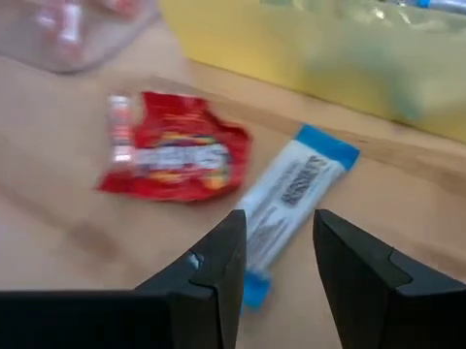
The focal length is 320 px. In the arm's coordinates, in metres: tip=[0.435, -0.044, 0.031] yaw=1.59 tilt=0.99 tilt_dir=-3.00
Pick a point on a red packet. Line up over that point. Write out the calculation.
Red packet: pixel (174, 151)
Spot straight below the gripper: (297, 262)
Gap right in the image ≈ -0.062 m
Gap up in the image ≈ 0.063 m
Image right, in the arm's axes = (cos(yaw), sin(yaw)) = (cos(1.59), sin(1.59)) = (-0.019, 1.000)
Image up, in the arm's axes = (-sin(yaw), cos(yaw)) = (-1.000, -0.019)
Move = gap right × image right + gap up × image up = -0.062 × (-0.019, 1.000) + 0.063 × (-1.000, -0.019) = (-0.062, -0.063) m
Goal = tip + move = (0.435, -0.044) + (-0.062, -0.063) = (0.373, -0.107) m
Length of the move = √((-0.062)² + (-0.063)²) = 0.088 m
Already lined up (within 0.02 m)? 0.088 ≥ 0.02, so no
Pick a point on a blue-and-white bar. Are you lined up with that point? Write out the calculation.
Blue-and-white bar: pixel (283, 199)
Spot straight below the gripper: (297, 262)
Gap right in the image ≈ -0.003 m
Gap up in the image ≈ 0.026 m
Image right, in the arm's axes = (cos(yaw), sin(yaw)) = (cos(1.59), sin(1.59)) = (-0.019, 1.000)
Image up, in the arm's axes = (-sin(yaw), cos(yaw)) = (-1.000, -0.019)
Move = gap right × image right + gap up × image up = -0.003 × (-0.019, 1.000) + 0.026 × (-1.000, -0.019) = (-0.026, -0.003) m
Goal = tip + move = (0.435, -0.044) + (-0.026, -0.003) = (0.409, -0.047) m
Length of the move = √((-0.026)² + (-0.003)²) = 0.026 m
Lined up (within 0.02 m)? 0.026 ≥ 0.02, so no
